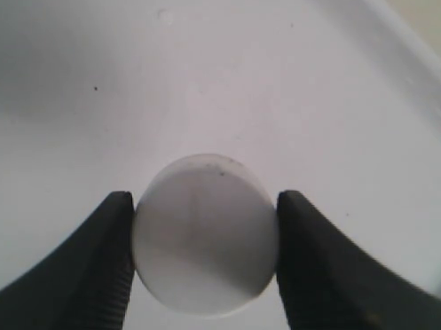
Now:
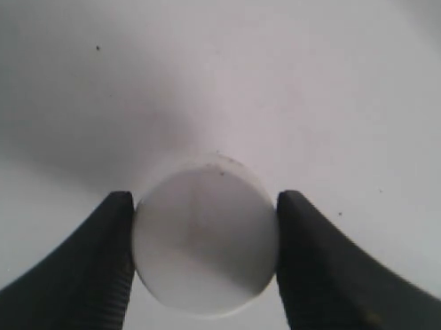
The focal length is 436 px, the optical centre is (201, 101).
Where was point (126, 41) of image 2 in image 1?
[121, 81]
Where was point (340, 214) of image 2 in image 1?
hidden
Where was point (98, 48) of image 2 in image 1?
[95, 88]
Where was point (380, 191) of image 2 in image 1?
[348, 213]
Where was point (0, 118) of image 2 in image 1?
[8, 151]
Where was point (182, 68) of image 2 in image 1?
[170, 105]
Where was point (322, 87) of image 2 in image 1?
[295, 121]
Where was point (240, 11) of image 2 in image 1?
[221, 54]
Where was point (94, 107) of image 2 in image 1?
[92, 141]
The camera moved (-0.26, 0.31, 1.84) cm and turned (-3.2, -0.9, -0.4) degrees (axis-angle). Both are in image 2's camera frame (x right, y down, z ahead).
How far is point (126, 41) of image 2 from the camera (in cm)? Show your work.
Match in image 1: (121, 81)
Lens distortion: small
Corrected for the turn = (121, 81) rotated by (3.2, 0.9, 0.4) degrees = (128, 56)
Parallax in y = 56 - 41 = 15 px
Pixels from centre = 56 - 101 = -45 px
Depth = (focal length * move down - pixels from centre * move ahead) / parallax = (436 * 0.31 - (-45) * 1.84) / 15 = (135.16 - (-82.8)) / 15 = 217.96 / 15 = 14.5 cm
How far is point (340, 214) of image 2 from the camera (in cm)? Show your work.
Match in image 1: hidden, so can't triangulate
Estimated depth ~ 14.8 cm
